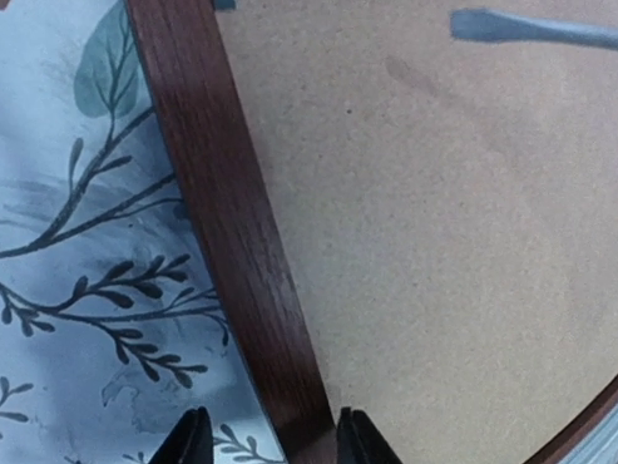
depth at the spot at pixel (x=424, y=225) - 10.9 cm.
depth at the spot at pixel (x=277, y=393) - 9.4 cm.
depth at the spot at pixel (x=302, y=116) - 9.0 cm.
depth at the spot at pixel (x=261, y=152) - 8.9 cm.
depth at the spot at pixel (x=410, y=353) - 11.7 cm.
depth at the spot at pixel (x=182, y=345) - 9.8 cm.
range the spot at pixel (x=424, y=225) to the spot at pixel (x=261, y=152) - 4.7 cm.
